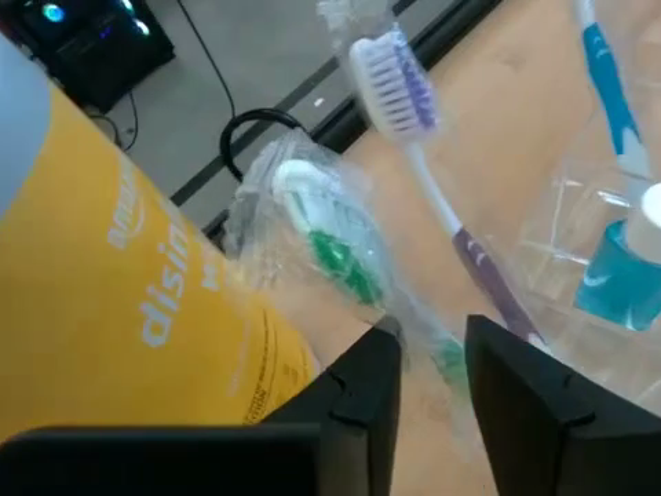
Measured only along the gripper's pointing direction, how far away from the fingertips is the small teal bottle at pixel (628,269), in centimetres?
6.6 centimetres.
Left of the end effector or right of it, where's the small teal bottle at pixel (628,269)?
Right.
